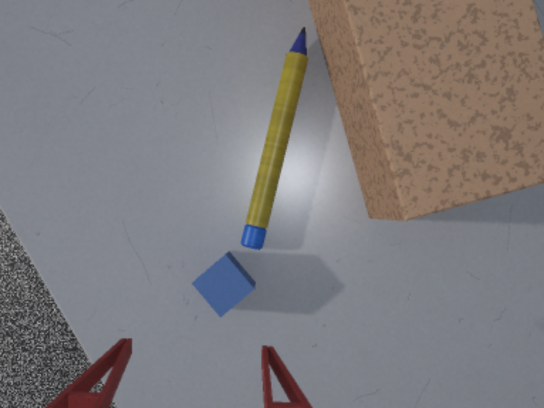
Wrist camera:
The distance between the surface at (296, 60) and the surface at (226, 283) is 3.9 inches.
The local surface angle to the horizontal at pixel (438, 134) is 0 degrees.
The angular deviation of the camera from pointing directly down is 1 degree.
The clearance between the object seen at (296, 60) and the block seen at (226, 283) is 0.3 inches.
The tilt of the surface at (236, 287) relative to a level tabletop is 0 degrees.
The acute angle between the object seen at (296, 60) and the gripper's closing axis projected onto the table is 79 degrees.
